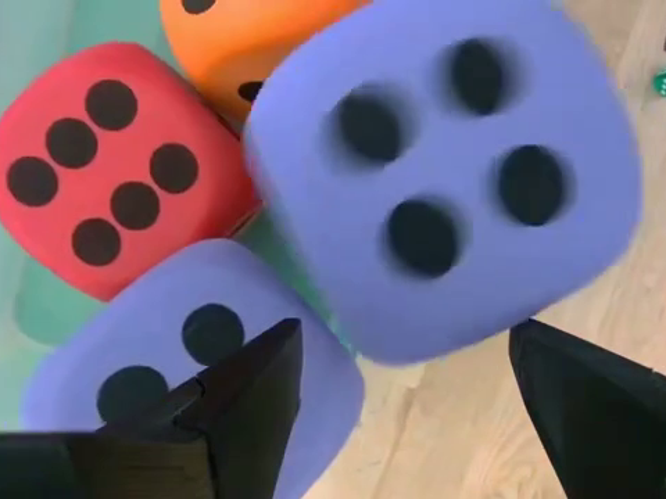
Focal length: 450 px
Vertical direction from the gripper axis to the orange die at (237, 40) in wrist view: up
gripper proximity winner the red die at (106, 165) vs the purple-blue die at (182, 362): the purple-blue die
the orange die at (237, 40) L/R of the fingertips: left
